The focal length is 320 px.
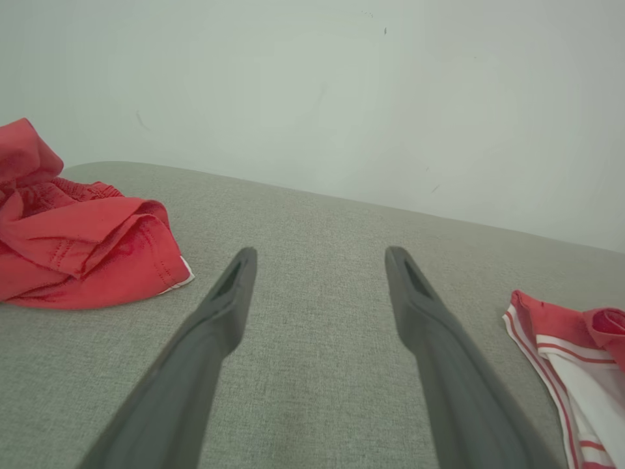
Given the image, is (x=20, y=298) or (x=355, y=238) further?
(x=355, y=238)

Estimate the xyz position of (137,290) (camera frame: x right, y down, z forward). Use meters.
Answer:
(-0.125, 0.040, 0.222)

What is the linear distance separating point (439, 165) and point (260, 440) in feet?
1.942

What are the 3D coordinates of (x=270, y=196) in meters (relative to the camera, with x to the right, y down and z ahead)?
(-0.057, -0.051, 0.430)

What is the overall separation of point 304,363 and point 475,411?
16.7cm

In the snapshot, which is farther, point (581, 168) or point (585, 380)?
point (581, 168)

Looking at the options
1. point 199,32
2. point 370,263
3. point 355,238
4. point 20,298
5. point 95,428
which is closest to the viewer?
point 95,428

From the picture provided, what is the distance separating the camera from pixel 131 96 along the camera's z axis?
56.7 centimetres

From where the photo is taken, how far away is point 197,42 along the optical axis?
0.531 meters

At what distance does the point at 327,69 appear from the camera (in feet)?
1.804

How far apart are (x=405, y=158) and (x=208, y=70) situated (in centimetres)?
39.2

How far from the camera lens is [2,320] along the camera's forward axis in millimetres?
200

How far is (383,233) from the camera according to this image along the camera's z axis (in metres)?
0.382

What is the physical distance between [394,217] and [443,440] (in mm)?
394

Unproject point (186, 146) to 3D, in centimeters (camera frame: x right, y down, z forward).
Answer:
(-24.1, -16.7, 60.8)

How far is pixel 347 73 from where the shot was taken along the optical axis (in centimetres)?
55.3

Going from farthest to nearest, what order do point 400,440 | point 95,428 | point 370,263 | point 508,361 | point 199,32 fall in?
point 199,32 > point 370,263 > point 508,361 > point 400,440 > point 95,428

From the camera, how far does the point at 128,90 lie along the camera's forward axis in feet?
1.849

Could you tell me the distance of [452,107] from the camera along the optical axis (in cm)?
57.6

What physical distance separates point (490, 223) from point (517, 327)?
0.480m

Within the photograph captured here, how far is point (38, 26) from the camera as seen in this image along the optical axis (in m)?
0.516

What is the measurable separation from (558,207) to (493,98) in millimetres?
292

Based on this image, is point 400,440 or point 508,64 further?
point 508,64
